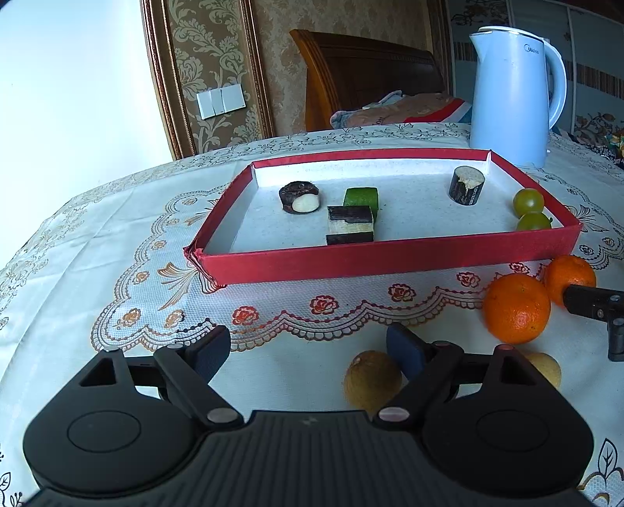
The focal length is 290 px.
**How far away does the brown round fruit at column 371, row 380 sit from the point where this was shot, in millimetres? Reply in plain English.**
The depth of the brown round fruit at column 371, row 380 is 119 millimeters.

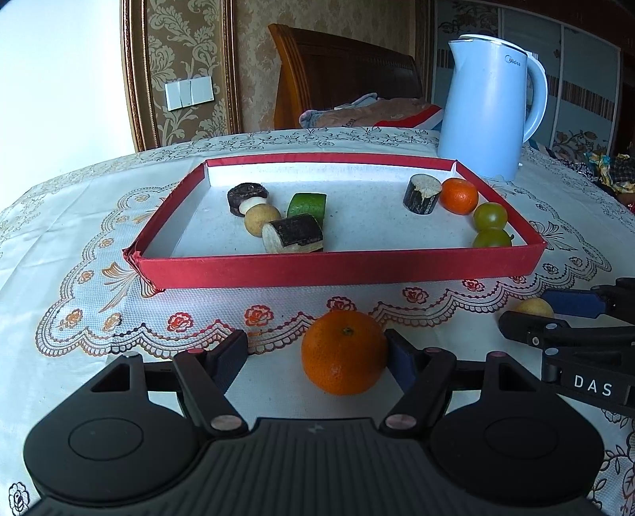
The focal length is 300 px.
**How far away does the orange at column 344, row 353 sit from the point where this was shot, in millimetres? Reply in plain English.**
The depth of the orange at column 344, row 353 is 128 millimeters.

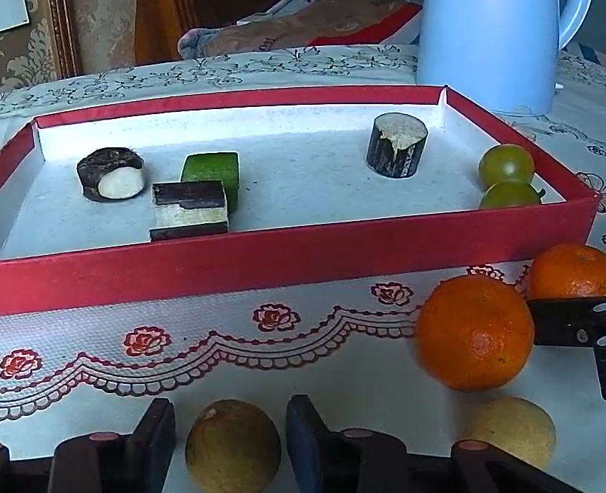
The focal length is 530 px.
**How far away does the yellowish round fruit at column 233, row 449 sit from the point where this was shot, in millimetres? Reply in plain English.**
The depth of the yellowish round fruit at column 233, row 449 is 133 millimeters.

